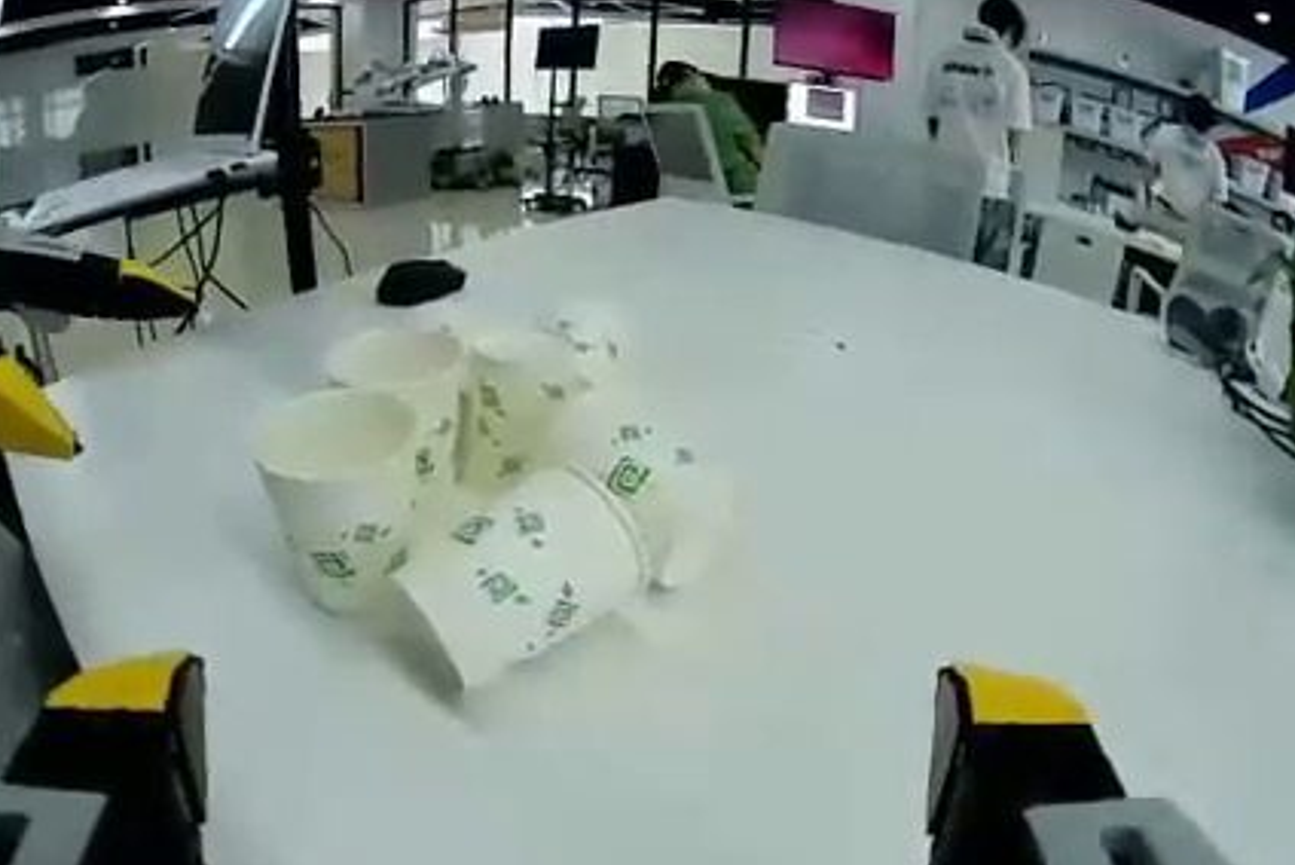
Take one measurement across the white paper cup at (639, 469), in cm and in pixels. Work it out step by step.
Real span ≈ 10.0 cm
Edges: (580, 399), (714, 558)
Apparent span = √((714 - 580)² + (558 - 399)²) = 208 px
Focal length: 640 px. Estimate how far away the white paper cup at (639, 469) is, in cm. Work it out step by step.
Depth = focal length × real span / apparent span = 640 × 10.0 / 208 = 30.8 cm
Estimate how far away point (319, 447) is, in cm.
27.2
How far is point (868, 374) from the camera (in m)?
0.52
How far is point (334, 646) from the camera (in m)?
0.25
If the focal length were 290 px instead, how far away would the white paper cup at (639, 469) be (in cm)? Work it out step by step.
Depth = focal length × real span / apparent span = 290 × 10.0 / 208 = 13.9 cm
